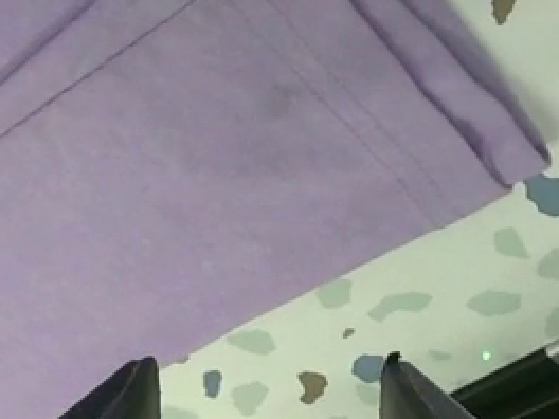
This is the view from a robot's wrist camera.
(1) Work out how far the spot at <121, 9> is from the camera's viewpoint. Round it. Tell me briefly.
Solution: The spot at <121, 9> sits about 18 cm away.
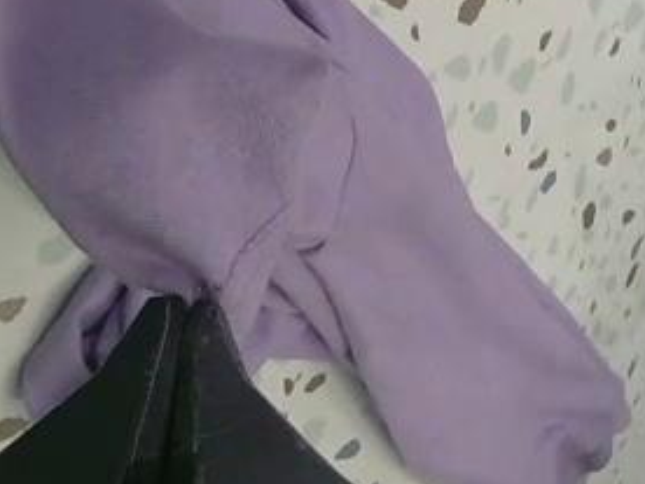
(2) Work out how far the spot at <533, 422> is from the camera's viewpoint. Round it. Tell me briefly.
Solution: The spot at <533, 422> sits about 55 cm away.
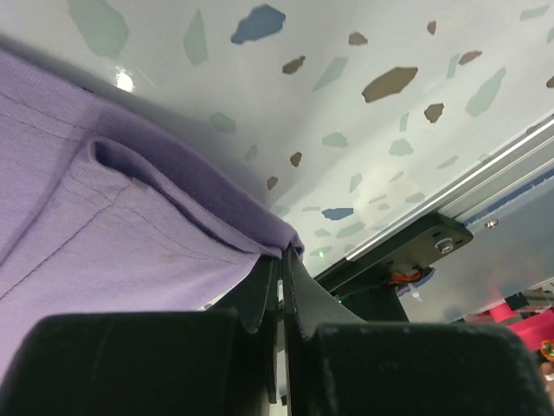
(3) Work out how far the spot at <380, 66> is from the camera's viewpoint. Round it. Tell me briefly.
Solution: The spot at <380, 66> sits about 12 cm away.
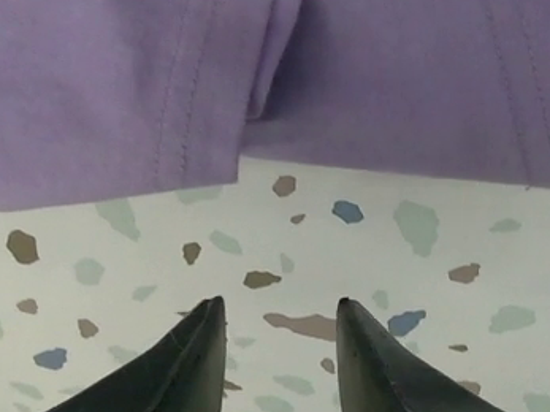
(4) Work out how far the spot at <379, 152> is from the camera's viewpoint. Round it. Tell me briefly.
Solution: The spot at <379, 152> sits about 18 cm away.
